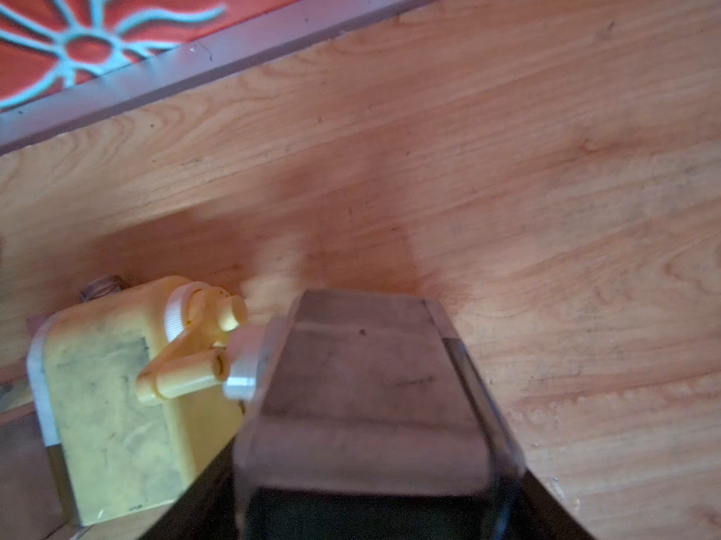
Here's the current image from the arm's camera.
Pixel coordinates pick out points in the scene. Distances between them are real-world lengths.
The Euclidean distance from point (523, 294) to point (38, 490) measures two hundred twenty-four millimetres.
The Euclidean distance from point (167, 335) to point (165, 413) measures twenty-nine millimetres.
The Euclidean distance from point (12, 170) to point (520, 55) measures three hundred two millimetres.
Measured from the camera, the closer of point (165, 413) and point (523, 294) is point (165, 413).
Along the camera's viewing axis, point (520, 55) is one hundred fifty millimetres out.
